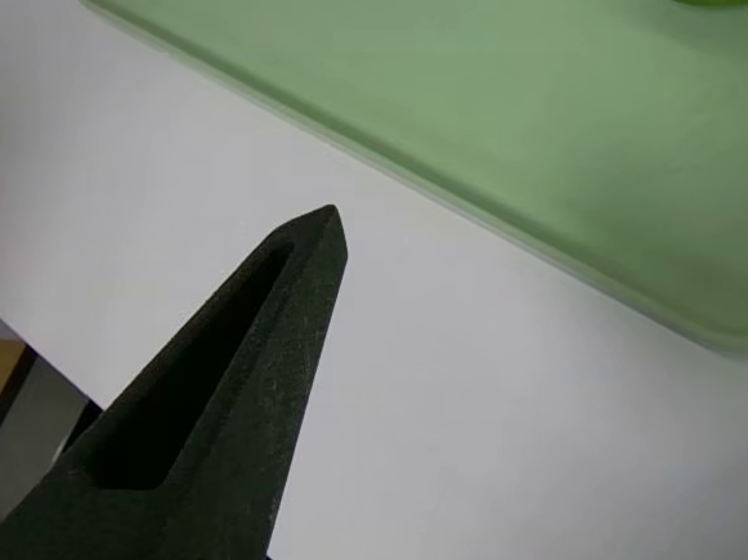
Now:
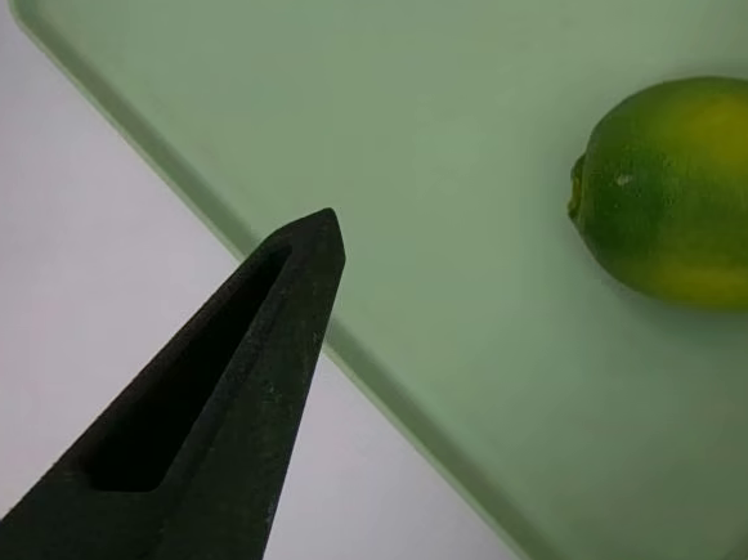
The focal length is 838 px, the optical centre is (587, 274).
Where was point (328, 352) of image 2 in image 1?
[416, 184]
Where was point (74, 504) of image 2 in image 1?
on the gripper
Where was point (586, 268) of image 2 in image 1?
[643, 26]
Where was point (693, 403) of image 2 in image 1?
out of view
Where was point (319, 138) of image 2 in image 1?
[366, 4]
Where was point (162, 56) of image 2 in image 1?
out of view
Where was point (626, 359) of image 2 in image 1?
[703, 95]
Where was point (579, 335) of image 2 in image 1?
[652, 88]
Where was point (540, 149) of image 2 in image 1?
out of view
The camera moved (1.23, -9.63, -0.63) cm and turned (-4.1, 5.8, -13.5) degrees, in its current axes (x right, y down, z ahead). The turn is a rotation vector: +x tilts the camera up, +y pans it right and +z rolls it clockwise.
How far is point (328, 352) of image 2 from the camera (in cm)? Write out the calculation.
Match in image 1: (416, 184)
Lens distortion: small
With the camera's turn undone = (416, 184) rotated by (4.1, -5.8, 13.5) degrees = (358, 71)
Shift in y = 71 - 352 = -281 px
Pixels from centre = 71 - 274 = -203 px
Depth = (focal length * move down - pixels from centre * move ahead) / shift = (838 * (-9.63) - (-203) * (-0.63)) / (-281) = (-8069.94 - 127.89) / (-281) = -8197.83 / (-281) = 29.2 cm
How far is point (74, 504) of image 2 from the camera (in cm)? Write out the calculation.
Match in image 1: it moves with the camera, so can't triangulate
Estimated depth ≈ 7.1 cm
